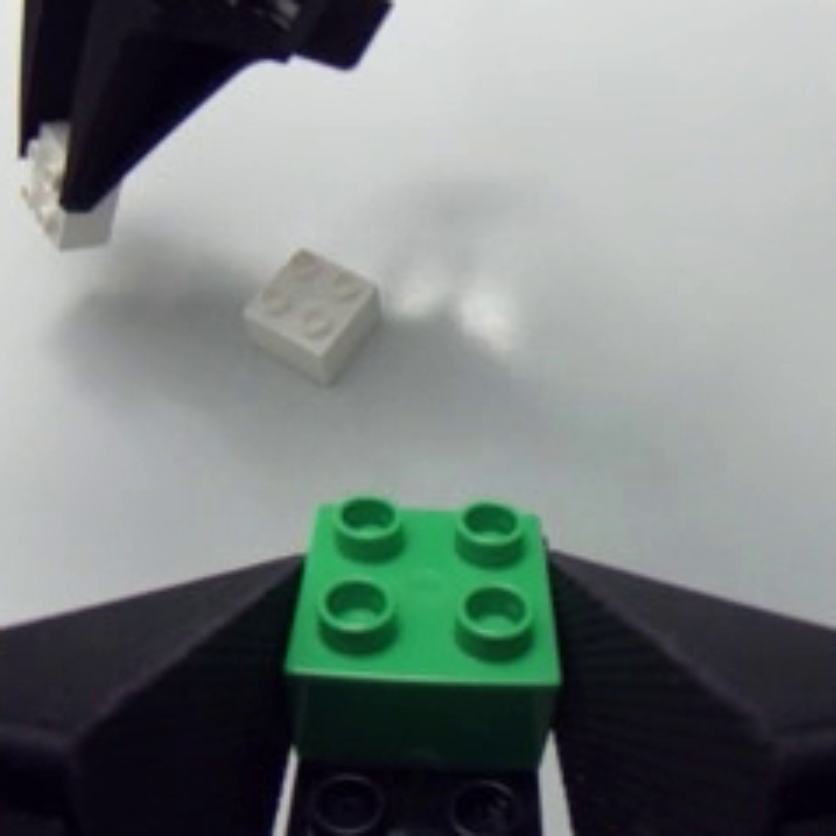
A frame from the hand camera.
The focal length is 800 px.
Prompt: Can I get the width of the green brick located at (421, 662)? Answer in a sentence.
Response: In reality, the green brick located at (421, 662) is 3.0 centimetres wide.

